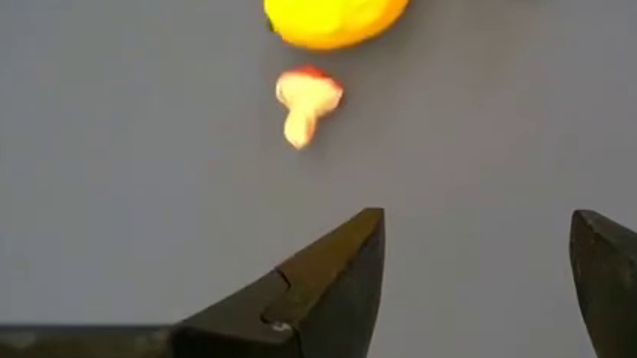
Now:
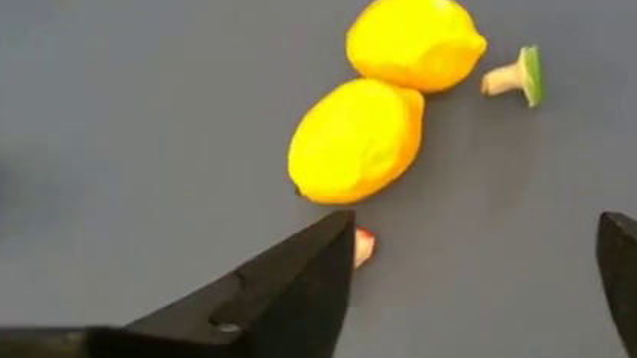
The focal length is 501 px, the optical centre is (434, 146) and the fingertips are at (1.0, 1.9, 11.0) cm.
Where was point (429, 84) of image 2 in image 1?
out of view
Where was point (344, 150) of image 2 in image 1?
out of view
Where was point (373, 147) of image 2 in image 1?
out of view
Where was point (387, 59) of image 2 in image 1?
out of view
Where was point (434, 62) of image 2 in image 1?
out of view
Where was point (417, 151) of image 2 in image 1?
[403, 10]
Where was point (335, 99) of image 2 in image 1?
out of view
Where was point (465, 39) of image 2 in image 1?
out of view
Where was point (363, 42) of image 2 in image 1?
out of view
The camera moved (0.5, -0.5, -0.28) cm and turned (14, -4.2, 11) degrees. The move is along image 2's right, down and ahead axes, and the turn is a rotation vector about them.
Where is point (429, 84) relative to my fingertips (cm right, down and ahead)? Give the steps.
Match in image 1: out of view, so can't triangulate
Depth ≈ 24.8 cm
Right of the camera = (x - centre x) * depth / focal length = (429 - 434) * 24.8 / 501 = -0.2 cm
Down from the camera = (y - centre y) * depth / focal length = (84 - 146) * 24.8 / 501 = -3.1 cm
Offset = (right, down, depth) - fingertips = (-0.2, -3.1, 24.8) - (1.0, 1.9, 11.0) = (-1.2, -5.0, 13.8) cm
Between the fingers? no
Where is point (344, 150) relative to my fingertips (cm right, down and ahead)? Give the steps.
Match in image 1: out of view, so can't triangulate
Depth ≈ 22.1 cm
Right of the camera = (x - centre x) * depth / focal length = (344 - 434) * 22.1 / 501 = -4.0 cm
Down from the camera = (y - centre y) * depth / focal length = (150 - 146) * 22.1 / 501 = 0.2 cm
Offset = (right, down, depth) - fingertips = (-4.0, 0.2, 22.1) - (1.0, 1.9, 11.0) = (-5.0, -1.7, 11.1) cm
Between the fingers? no
